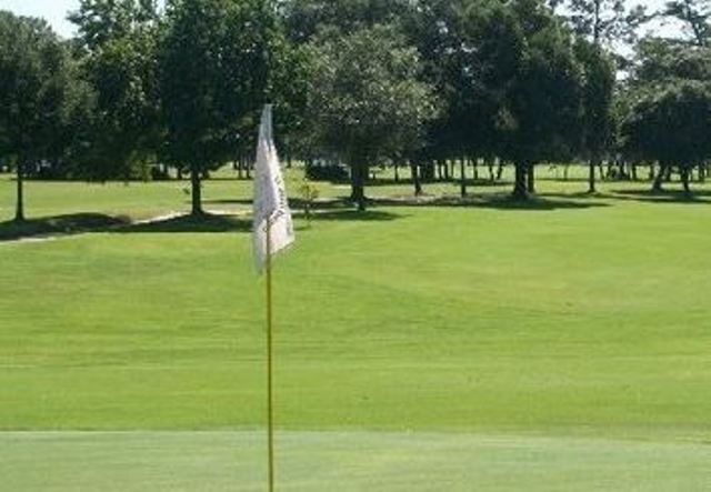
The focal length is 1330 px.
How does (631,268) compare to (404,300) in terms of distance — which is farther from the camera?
(631,268)

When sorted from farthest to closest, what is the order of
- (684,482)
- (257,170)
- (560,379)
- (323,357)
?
(323,357), (560,379), (684,482), (257,170)

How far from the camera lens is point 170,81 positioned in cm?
6512

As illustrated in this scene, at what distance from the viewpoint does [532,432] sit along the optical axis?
56.0ft

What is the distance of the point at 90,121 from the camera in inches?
2468

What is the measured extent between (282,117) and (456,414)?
49.9 m

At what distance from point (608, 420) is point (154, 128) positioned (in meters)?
49.8

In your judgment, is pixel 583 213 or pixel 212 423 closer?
pixel 212 423

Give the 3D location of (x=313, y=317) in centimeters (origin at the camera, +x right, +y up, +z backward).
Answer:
(-115, -195, -3659)

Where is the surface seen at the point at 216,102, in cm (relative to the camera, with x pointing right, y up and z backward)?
(-683, 702, -6519)

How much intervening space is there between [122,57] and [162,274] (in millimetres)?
25957

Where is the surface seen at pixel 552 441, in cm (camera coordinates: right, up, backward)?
(223, -221, -1502)

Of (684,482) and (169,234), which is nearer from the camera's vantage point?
(684,482)

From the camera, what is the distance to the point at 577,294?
41.2 m

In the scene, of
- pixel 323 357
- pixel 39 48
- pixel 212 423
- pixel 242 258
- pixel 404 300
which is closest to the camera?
pixel 212 423

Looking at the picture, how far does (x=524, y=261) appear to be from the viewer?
48.0 m

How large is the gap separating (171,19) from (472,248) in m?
23.8

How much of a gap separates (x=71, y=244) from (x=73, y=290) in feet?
31.2

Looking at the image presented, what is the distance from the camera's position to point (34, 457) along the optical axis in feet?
41.8

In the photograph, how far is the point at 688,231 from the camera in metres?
60.1

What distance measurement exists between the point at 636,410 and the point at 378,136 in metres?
50.9

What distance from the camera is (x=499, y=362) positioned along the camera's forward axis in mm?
26781

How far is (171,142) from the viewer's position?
65562 millimetres
